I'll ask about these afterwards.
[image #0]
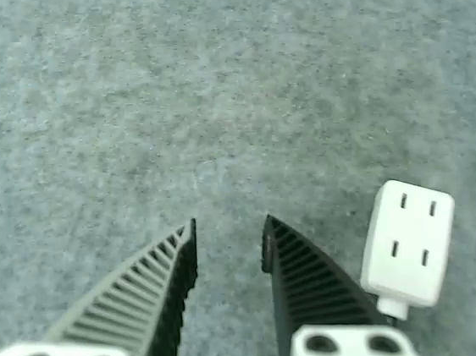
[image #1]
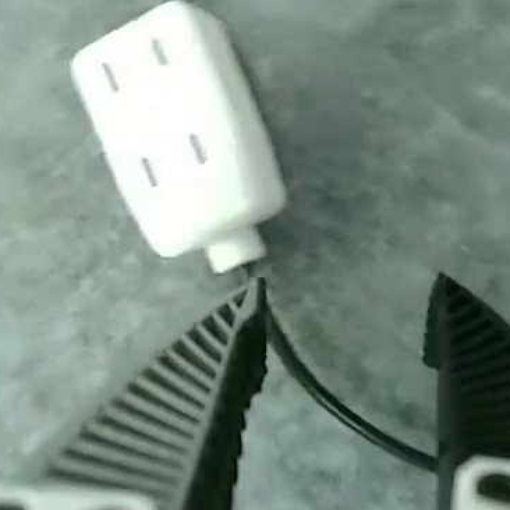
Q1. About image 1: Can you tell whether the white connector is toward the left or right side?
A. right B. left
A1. B

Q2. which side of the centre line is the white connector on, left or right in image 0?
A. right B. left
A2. A

